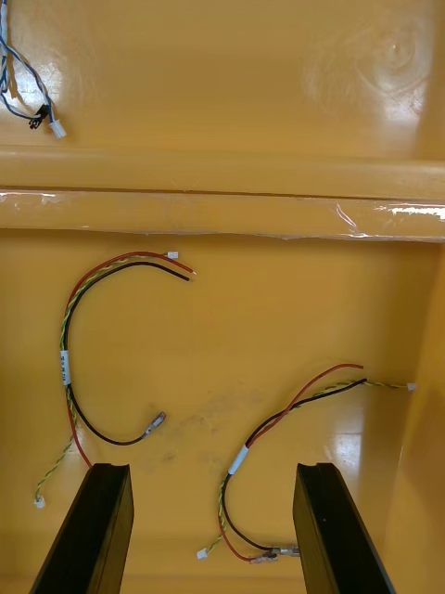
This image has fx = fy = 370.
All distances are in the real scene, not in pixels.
From the point at (x=218, y=14) to the point at (x=140, y=280) it is 14.5 centimetres.
Between the point at (x=218, y=14) and the point at (x=124, y=194), the object deeper in the scene is the point at (x=218, y=14).
How much farther the point at (x=53, y=246) is than the point at (x=86, y=184) from the camera: 7.0 centimetres.
